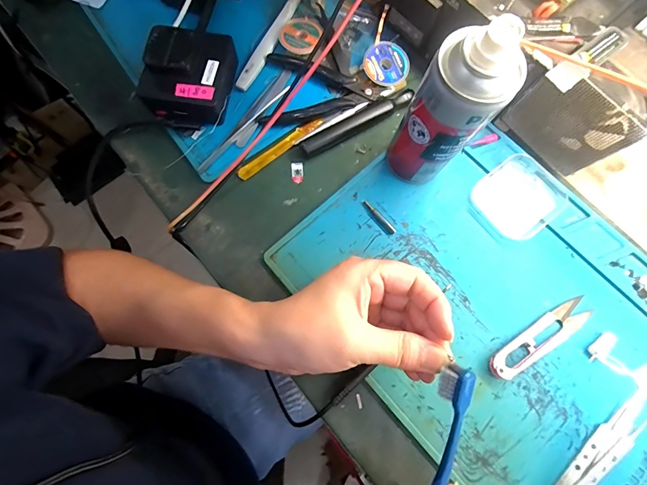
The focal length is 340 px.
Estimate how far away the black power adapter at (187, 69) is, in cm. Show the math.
Opposite edges: (196, 30), (178, 123)
Real span across the line of sight ~ 8.7 cm
Apparent span = sqrt((196 - 178)**2 + (123 - 30)**2) = 95 px
Distance = focal length * real span / apparent span = 340 * 8.7 / 95 = 31.1 cm
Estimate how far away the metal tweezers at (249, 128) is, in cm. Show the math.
Opposite edges: (290, 71), (203, 172)
Real span across the line of sight ~ 12.7 cm
Apparent span = sqrt((290 - 203)**2 + (172 - 71)**2) = 133 px
Distance = focal length * real span / apparent span = 340 * 12.7 / 133 = 32.5 cm
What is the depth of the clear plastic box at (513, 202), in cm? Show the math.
Opposite edges: (492, 228), (548, 172)
Real span across the line of sight ~ 7.1 cm
Apparent span = sqrt((548 - 492)**2 + (228 - 172)**2) = 79 px
Distance = focal length * real span / apparent span = 340 * 7.1 / 79 = 30.6 cm
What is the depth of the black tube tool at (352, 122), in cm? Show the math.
Opposite edges: (302, 152), (414, 92)
Real span across the line of sight ~ 12.2 cm
Apparent span = sqrt((414 - 302)**2 + (152 - 92)**2) = 127 px
Distance = focal length * real span / apparent span = 340 * 12.2 / 127 = 32.7 cm
